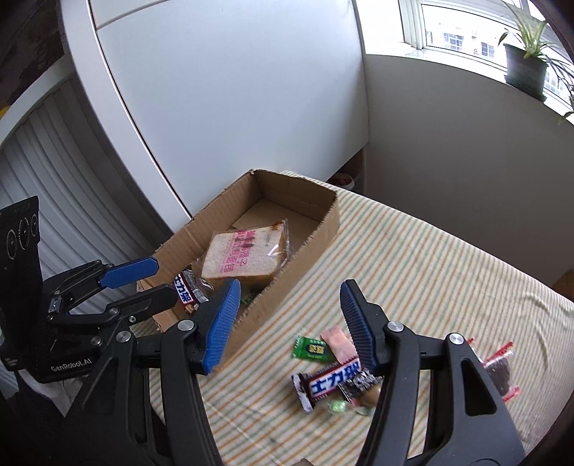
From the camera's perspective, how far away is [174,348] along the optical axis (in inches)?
2.38

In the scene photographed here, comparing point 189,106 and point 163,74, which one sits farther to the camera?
point 189,106

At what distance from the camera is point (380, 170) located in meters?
0.741

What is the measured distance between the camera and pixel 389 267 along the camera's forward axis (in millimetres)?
251

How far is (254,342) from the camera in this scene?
22.6cm

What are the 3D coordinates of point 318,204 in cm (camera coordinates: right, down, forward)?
(4.3, -3.2, 30.5)

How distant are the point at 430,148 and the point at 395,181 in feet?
0.664

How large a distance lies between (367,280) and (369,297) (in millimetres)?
23

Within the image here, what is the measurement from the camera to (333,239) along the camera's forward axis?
0.989 feet

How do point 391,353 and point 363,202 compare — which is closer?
point 391,353

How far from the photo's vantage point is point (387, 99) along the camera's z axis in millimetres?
534

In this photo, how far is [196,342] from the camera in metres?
0.069

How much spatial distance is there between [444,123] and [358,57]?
1.006ft

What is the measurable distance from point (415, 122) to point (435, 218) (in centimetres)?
36.0

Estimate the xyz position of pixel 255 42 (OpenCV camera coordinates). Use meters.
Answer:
(-0.054, -0.314, 0.275)

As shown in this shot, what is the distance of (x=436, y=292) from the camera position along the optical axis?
21.2 centimetres

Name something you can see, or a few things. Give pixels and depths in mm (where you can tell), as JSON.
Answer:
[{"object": "green candy packet", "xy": [312, 348], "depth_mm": 206}, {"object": "red-edged packet", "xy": [500, 373]}, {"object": "pink packet", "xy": [339, 343], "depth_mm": 198}, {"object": "open cardboard box", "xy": [322, 222]}, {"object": "striped tablecloth", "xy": [431, 286], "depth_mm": 218}]

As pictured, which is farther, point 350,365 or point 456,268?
point 456,268
